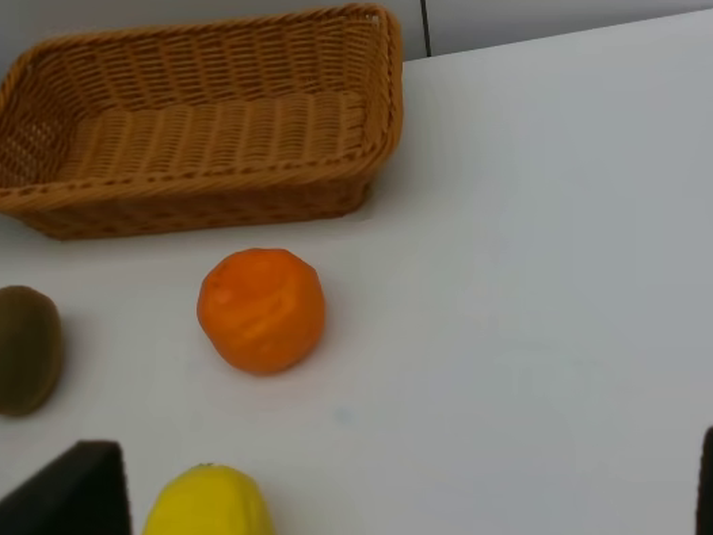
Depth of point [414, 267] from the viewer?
52.3 centimetres.
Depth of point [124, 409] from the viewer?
47.7 centimetres.
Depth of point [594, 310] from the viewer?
47.9 centimetres.
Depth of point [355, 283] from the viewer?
52.0 centimetres.
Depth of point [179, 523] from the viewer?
35.6 centimetres.
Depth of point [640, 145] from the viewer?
57.5 centimetres.
